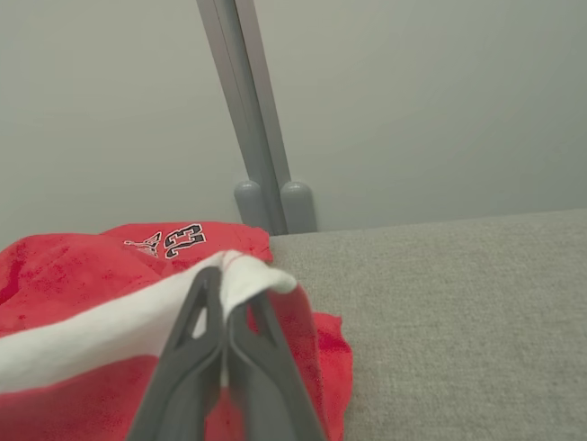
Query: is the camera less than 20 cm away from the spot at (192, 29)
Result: No.
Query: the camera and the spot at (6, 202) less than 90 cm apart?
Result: Yes.
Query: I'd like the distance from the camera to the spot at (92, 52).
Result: 50.3 cm.
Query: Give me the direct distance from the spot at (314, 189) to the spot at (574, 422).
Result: 44.4 cm.
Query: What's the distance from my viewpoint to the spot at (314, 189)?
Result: 58.4 cm.
